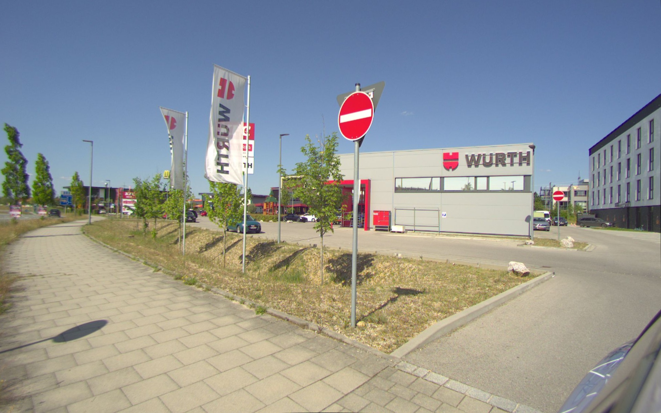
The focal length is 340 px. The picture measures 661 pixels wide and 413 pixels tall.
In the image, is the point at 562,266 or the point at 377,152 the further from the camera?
the point at 377,152

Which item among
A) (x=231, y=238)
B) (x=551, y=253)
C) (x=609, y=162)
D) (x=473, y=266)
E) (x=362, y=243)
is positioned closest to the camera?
(x=473, y=266)

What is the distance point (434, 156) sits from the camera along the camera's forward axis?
90.6 feet

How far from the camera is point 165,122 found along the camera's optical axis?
16.7 m

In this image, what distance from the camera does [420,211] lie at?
1105 inches

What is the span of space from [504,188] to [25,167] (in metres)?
35.4

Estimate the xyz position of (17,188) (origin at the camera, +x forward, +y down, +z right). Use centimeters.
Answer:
(2468, -98, -2227)

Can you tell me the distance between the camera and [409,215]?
93.5 ft

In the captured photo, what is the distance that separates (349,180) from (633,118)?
140ft

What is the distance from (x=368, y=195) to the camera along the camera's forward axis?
2966cm

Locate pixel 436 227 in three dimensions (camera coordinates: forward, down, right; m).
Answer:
(27.44, 1.90, 8.82)

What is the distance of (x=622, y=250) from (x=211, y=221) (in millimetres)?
19715

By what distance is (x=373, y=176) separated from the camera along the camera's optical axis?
30.1 metres

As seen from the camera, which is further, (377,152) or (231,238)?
(377,152)

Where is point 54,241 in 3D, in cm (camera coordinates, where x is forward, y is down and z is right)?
(1455, 158, -1157)

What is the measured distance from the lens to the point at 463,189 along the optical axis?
26614 mm

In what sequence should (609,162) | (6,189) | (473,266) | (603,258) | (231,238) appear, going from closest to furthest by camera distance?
(473,266), (603,258), (231,238), (6,189), (609,162)

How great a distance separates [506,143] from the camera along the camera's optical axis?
25208mm

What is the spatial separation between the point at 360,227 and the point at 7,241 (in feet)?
83.8

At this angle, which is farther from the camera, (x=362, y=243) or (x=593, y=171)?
(x=593, y=171)

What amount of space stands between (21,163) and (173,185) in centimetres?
1639

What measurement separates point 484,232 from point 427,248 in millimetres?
11222

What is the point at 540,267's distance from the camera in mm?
11485
